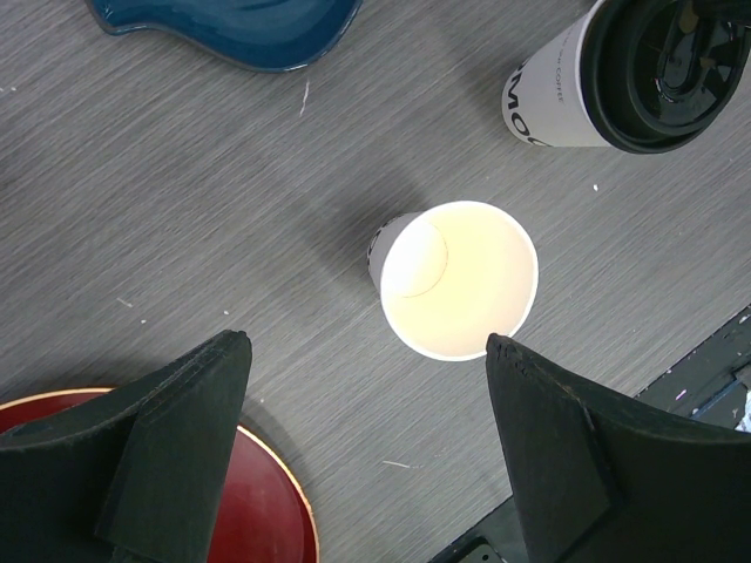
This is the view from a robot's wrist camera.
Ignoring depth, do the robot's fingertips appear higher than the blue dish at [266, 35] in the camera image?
No.
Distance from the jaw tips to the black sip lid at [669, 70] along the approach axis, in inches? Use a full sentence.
The approach-axis offset between the TCP and the black sip lid at [669, 70] is 5.3 in.
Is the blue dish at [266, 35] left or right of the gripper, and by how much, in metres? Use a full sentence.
The left/right displacement of the blue dish at [266, 35] relative to the tool tip is 0.063 m left.
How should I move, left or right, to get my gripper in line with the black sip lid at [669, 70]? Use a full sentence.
From the hand's current position, the black sip lid at [669, 70] is to the right.
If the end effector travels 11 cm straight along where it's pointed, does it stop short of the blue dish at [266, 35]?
Yes.
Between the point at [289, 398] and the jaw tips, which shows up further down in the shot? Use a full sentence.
The point at [289, 398] is further down in the shot.
